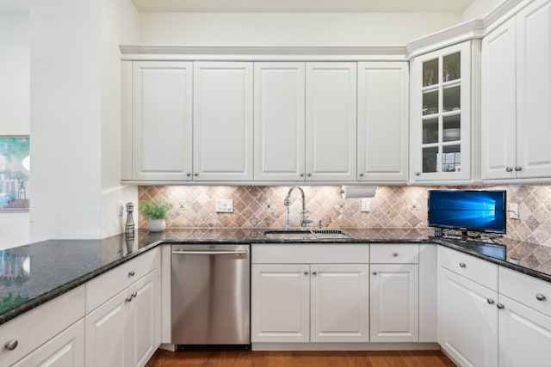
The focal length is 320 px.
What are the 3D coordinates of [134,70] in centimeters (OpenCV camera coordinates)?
(-115, -93, 261)

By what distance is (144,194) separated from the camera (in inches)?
115

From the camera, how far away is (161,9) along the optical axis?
9.51ft

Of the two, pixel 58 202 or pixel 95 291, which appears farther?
pixel 58 202

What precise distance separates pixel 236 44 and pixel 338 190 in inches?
64.6

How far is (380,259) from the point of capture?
7.75ft

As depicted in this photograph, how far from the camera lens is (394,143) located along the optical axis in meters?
2.62

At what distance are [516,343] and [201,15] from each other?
3.30 m

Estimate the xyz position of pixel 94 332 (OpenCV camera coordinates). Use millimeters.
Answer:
(-847, 696, 1496)

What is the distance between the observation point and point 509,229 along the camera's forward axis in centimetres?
237

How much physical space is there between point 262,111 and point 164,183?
996 millimetres

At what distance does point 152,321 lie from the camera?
224 cm

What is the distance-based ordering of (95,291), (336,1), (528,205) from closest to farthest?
(95,291), (528,205), (336,1)

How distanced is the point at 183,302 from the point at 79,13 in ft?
7.18

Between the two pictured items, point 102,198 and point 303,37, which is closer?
point 102,198

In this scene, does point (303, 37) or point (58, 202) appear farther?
point (303, 37)

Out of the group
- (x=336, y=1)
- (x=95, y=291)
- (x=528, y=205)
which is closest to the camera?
(x=95, y=291)

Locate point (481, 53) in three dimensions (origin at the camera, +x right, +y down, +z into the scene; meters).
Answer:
(1.47, -0.93, 2.29)

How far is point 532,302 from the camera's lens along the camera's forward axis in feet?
4.95

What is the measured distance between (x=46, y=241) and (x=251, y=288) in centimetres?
144

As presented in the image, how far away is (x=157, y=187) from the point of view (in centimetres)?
293

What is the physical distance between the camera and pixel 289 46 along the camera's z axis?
102 inches

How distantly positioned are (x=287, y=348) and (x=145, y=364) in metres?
1.01
